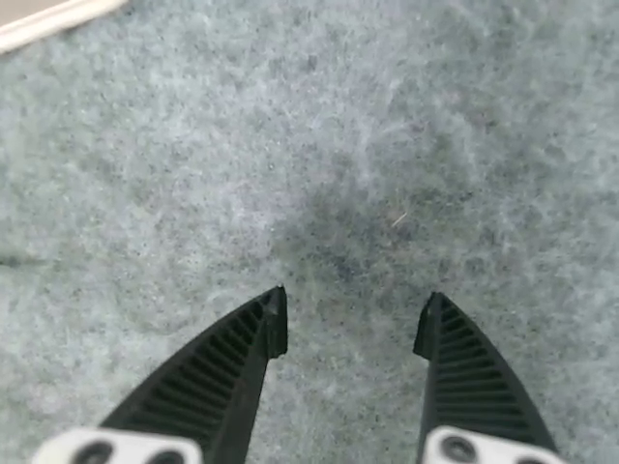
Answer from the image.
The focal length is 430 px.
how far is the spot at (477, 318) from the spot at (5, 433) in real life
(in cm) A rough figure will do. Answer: They're about 16 centimetres apart.
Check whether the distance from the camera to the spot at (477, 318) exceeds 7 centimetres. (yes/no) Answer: Yes
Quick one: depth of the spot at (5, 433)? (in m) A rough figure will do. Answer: Estimated at 0.14 metres.
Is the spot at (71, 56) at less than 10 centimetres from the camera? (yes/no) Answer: No
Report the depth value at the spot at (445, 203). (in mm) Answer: The depth is 135 millimetres.
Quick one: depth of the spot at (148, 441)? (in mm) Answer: I'd estimate 72 millimetres.
